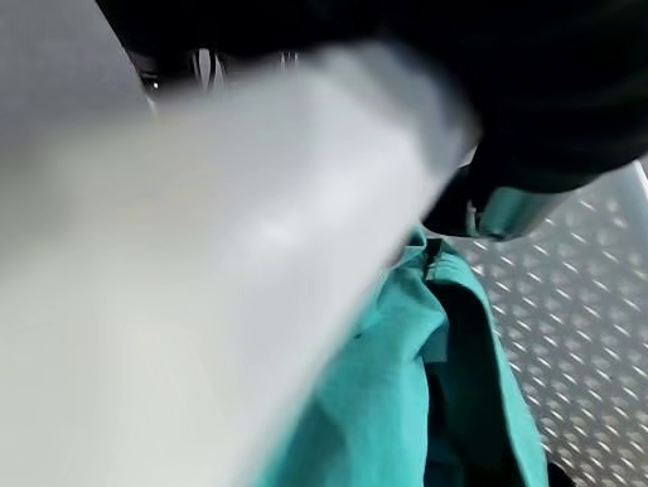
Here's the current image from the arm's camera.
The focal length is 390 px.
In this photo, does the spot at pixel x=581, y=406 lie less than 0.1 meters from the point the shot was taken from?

no

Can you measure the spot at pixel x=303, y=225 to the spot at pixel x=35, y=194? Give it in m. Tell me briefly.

Roughly 0.051 meters.

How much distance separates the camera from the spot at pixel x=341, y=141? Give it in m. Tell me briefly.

The depth is 0.069 meters.

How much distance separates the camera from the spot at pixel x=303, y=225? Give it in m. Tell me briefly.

Its depth is about 0.092 meters.

